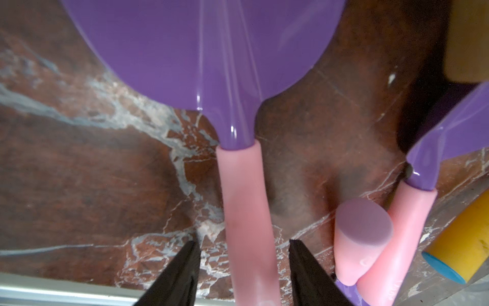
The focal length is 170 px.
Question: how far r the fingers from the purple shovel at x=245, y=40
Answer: 9.3 centimeters

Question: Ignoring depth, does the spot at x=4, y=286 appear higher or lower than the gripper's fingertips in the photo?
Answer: lower

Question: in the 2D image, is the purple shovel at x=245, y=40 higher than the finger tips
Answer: yes

